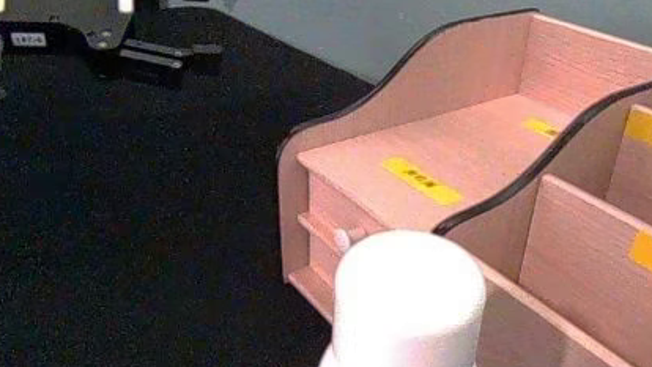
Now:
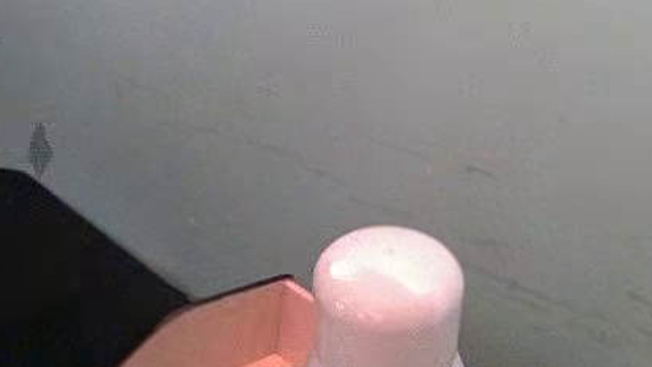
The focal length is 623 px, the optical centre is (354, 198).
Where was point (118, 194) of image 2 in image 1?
[314, 6]
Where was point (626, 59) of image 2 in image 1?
out of view
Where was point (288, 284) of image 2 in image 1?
[536, 16]
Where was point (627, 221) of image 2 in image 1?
out of view
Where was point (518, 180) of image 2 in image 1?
out of view
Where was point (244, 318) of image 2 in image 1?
[495, 47]
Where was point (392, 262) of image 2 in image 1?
moved
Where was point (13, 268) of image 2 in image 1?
[230, 74]
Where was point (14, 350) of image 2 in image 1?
[252, 128]
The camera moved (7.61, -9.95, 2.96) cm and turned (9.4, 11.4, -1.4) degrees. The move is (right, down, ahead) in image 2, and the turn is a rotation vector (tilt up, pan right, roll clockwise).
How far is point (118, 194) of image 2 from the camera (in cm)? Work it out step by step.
Same point in image 1: (314, 6)
Lens distortion: small
Without the rotation = (314, 6) rotated by (-9.4, -11.4, 1.4) degrees = (193, 107)
Shift in y = 107 - 194 = -87 px
Pixels from centre = 107 - 198 = -91 px
Depth = (focal length × move down - pixels from centre × move ahead) / shift = (623 × (-9.95) - (-91) × 2.96) / (-87) = (-6198.85 - (-269.36)) / (-87) = -5929.49 / (-87) = 68.2 cm
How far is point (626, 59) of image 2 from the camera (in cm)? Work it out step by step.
Same point in image 1: out of view, so can't triangulate
Depth ≈ 30.3 cm
